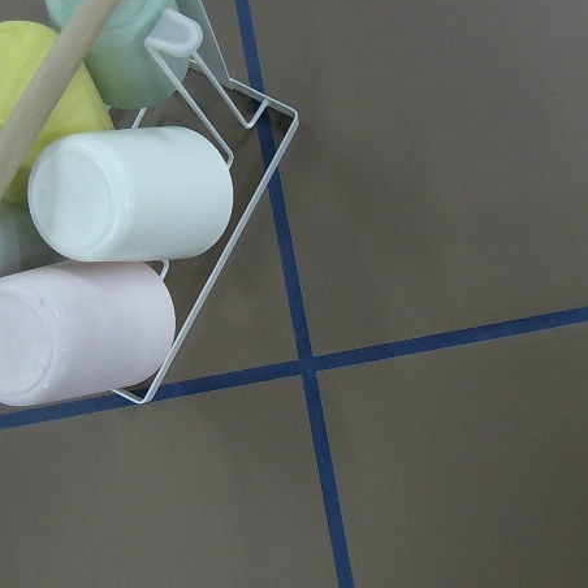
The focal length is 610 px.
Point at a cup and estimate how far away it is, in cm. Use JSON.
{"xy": [64, 331], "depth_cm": 25.9}
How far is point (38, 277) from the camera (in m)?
0.267
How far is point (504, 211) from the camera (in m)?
0.418
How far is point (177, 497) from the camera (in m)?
0.404
